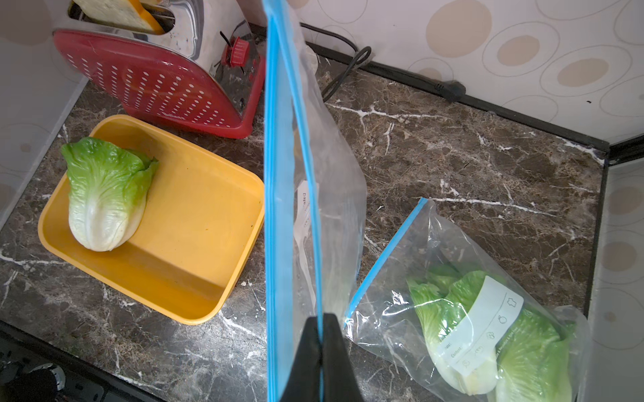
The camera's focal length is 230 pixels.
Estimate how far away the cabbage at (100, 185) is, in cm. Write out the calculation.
True size ~ 16.9 cm
Edges: (82, 244), (113, 144)
Size in the image = sqrt((113 - 82)**2 + (244 - 144)**2) = 105 px
Distance = focal length * true size / size in the image = 230 * 16.9 / 105 = 37.0 cm
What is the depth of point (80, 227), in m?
0.37
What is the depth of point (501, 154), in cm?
46.6
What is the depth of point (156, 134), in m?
0.42
